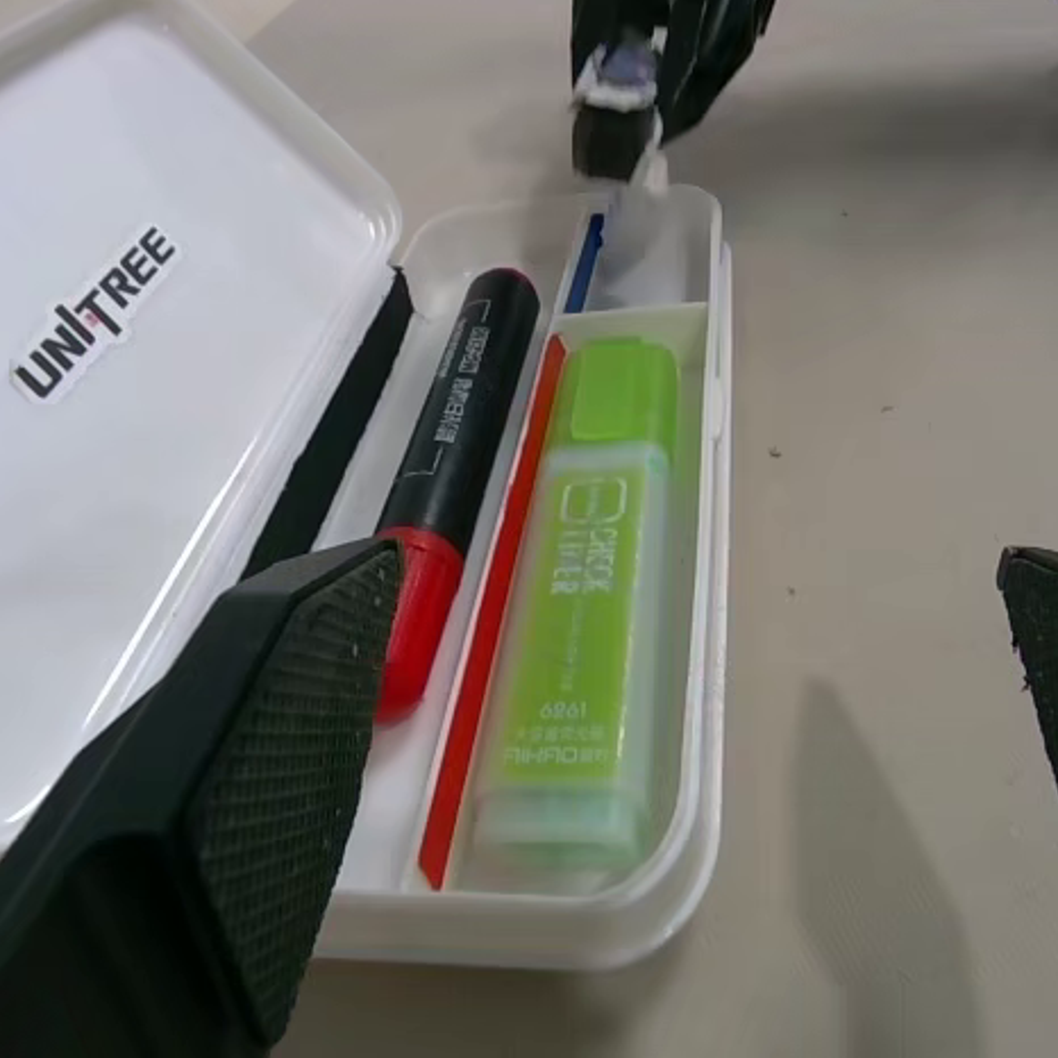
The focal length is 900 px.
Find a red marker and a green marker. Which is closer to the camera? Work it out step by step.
Red marker: pixel (430, 514), depth ≈ 16.2 cm
Green marker: pixel (571, 761), depth ≈ 12.3 cm
Comparison: 12.3 < 16.2
Closer to the camera: green marker
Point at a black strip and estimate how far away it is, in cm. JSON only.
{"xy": [314, 480], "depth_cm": 18.5}
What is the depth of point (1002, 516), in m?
0.16
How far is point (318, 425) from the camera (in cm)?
19.3
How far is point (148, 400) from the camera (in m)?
0.17
